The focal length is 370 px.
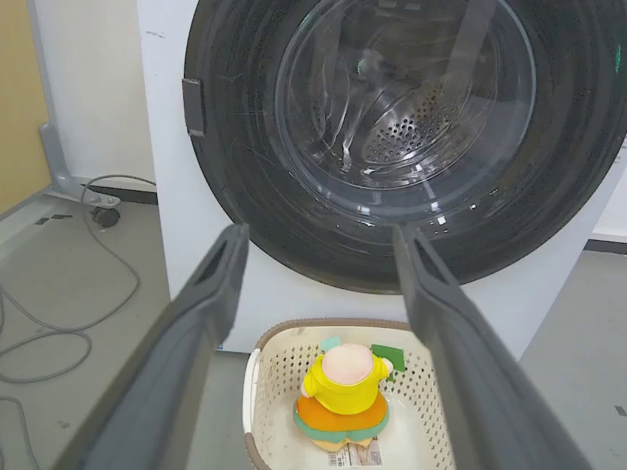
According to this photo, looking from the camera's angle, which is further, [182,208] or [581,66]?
[182,208]

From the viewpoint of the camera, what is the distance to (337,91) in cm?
45.9

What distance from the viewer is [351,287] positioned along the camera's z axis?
526mm

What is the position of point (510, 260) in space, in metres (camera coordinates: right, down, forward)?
(0.263, 0.035, 0.481)

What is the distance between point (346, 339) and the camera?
1.946ft

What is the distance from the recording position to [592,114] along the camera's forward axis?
1.230 ft

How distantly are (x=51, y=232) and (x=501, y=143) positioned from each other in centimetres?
109.3

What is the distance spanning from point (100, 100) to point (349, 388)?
38.13 inches

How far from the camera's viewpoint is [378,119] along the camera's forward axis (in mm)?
479

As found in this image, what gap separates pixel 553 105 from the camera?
0.394 m

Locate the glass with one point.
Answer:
(410,94)

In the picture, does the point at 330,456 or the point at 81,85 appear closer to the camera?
the point at 330,456

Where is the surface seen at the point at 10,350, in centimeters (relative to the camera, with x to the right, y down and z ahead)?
(-55.3, 21.1, 68.7)

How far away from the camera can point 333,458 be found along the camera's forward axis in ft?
1.835

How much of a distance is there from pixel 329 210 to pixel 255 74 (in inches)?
8.00

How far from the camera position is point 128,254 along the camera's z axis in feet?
3.091

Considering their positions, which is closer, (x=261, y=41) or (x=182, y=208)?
(x=261, y=41)

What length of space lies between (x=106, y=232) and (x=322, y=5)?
0.883m
